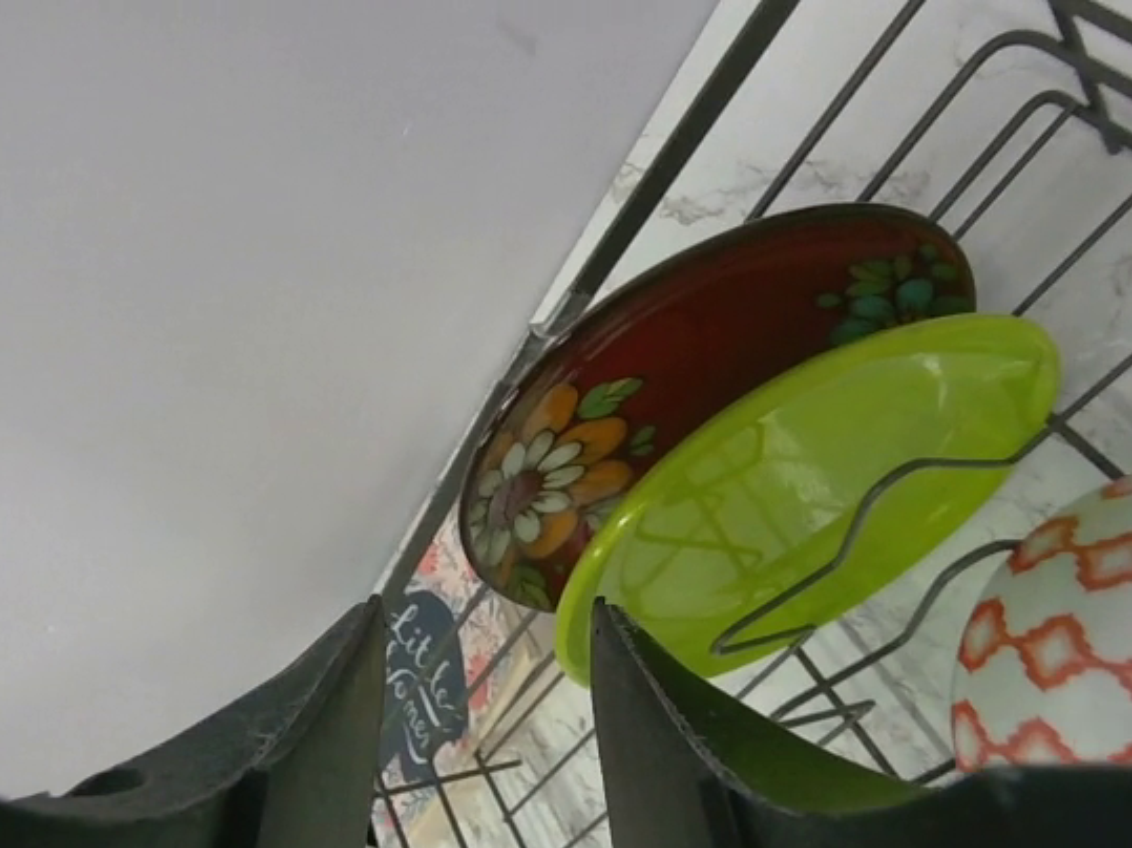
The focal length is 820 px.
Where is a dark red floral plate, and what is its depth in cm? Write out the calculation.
Position in the image: (792, 284)
Edges: (462, 537), (913, 215)
Size in pixels = sqrt((913 - 462)**2 + (537 - 215)**2) = 554 px
Physical size ~ 13.8 cm
Distance = focal length * physical size / size in pixels = 820 * 13.8 / 554 = 20.4 cm
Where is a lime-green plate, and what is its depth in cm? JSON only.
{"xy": [742, 513], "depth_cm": 20.1}
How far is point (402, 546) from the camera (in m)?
0.533
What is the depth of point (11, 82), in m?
0.247
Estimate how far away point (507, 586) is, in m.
0.259
